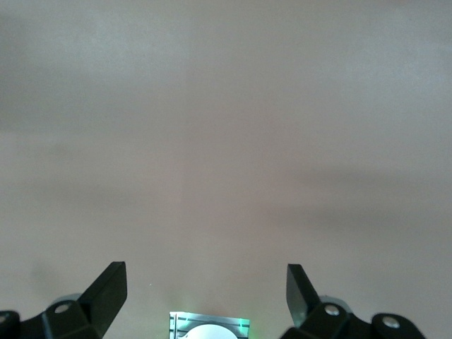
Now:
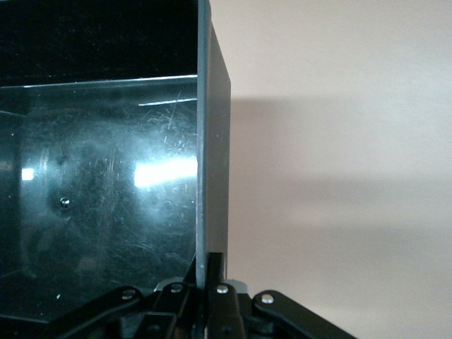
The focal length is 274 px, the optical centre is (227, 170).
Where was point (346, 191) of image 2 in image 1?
[246, 87]
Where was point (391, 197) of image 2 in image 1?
[275, 94]
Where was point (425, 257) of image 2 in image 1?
[293, 136]
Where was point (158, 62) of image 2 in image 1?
out of view
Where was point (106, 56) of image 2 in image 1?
out of view
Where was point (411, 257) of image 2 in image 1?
[285, 136]
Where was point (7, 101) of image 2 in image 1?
out of view
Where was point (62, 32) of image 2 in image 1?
out of view
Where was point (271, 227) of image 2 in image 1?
[196, 110]
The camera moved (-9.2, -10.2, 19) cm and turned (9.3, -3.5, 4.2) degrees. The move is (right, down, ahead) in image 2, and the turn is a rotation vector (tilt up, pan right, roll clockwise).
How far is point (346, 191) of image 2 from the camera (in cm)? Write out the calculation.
Same point in image 1: (246, 87)
Lens distortion: small
Corrected for the turn = (246, 87) rotated by (-9.3, 3.5, -4.2) degrees = (258, 132)
Shift in x = 258 - 346 = -88 px
Pixels from centre = 258 - 227 = 31 px
Depth = (focal length * move right - pixels from centre * move ahead) / shift = (274 * (-9.2) - 31 * 19) / (-88) = (-2520.8 - 589) / (-88) = -3109.8 / (-88) = 35.3 cm
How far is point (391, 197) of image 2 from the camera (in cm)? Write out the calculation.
Same point in image 1: (275, 94)
Lens distortion: small
Corrected for the turn = (275, 94) rotated by (-9.3, 3.5, -4.2) degrees = (287, 136)
Shift in x = 287 - 391 = -104 px
Pixels from centre = 287 - 227 = 60 px
Depth = (focal length * move right - pixels from centre * move ahead) / shift = (274 * (-9.2) - 60 * 19) / (-104) = (-2520.8 - 1140) / (-104) = -3660.8 / (-104) = 35.2 cm
